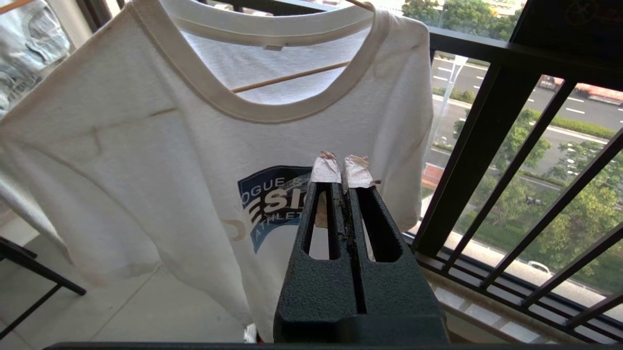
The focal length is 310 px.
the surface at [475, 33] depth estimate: 55.6 centimeters
